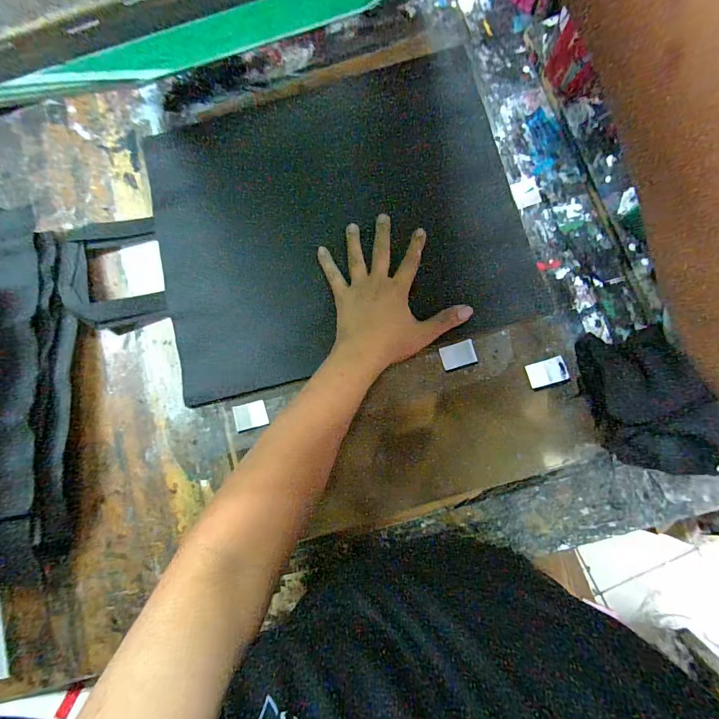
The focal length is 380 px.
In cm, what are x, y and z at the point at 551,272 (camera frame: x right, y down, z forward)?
(22.5, -10.3, 45.1)

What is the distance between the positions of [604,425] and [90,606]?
0.617 m

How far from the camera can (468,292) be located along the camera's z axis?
1.482 ft

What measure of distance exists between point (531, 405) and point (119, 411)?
19.31 inches

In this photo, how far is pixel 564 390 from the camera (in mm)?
430

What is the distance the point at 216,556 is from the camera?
0.283 m

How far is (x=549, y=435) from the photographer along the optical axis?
42.8cm

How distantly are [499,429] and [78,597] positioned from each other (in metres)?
0.530

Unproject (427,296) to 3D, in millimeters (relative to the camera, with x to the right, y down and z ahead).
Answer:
(79, -73, 448)

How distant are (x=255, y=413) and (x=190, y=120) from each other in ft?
1.349

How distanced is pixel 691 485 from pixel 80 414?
68.7cm

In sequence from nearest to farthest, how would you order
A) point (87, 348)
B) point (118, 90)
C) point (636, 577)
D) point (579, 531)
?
point (579, 531) → point (87, 348) → point (118, 90) → point (636, 577)

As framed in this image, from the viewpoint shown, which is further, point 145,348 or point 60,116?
point 60,116

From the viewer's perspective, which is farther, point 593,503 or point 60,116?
point 60,116

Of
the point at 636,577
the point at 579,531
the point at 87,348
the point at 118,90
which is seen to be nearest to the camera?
the point at 579,531

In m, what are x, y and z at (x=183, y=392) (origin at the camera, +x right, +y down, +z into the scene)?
(-0.216, 0.040, 0.470)

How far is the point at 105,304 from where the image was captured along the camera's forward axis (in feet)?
1.606

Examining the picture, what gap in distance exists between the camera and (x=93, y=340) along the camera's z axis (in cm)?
47.9

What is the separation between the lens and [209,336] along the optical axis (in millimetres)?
480

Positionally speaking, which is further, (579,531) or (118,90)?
(118,90)

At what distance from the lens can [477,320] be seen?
1.460 ft

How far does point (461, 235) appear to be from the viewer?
467 millimetres

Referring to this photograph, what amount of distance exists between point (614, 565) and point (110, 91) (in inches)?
66.30
